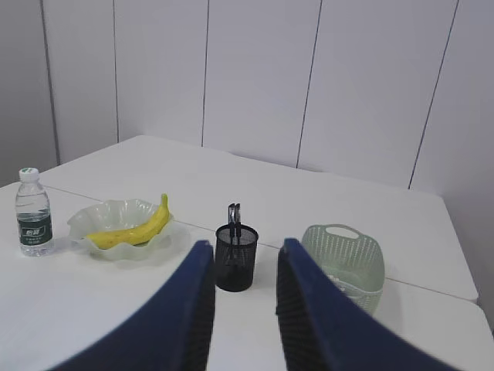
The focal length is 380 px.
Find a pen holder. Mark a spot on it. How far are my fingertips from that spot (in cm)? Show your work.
Where the fingertips would meet: pixel (244, 250), depth ≈ 12.1 cm
Pen holder: pixel (235, 259), depth ≈ 70.4 cm
Ahead = object depth − fingertip depth = 70.4 − 12.1 = 58.3 cm
Right of the fingertips ≈ -2.2 cm
Down from the fingertips ≈ 13.9 cm
Total distance = √(ahead² + right² + down²) = √(58.3² + (-2.2)² + 13.9²) = 60.0 cm
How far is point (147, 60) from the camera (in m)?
1.536
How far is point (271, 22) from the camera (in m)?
1.286
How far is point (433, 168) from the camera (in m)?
1.254
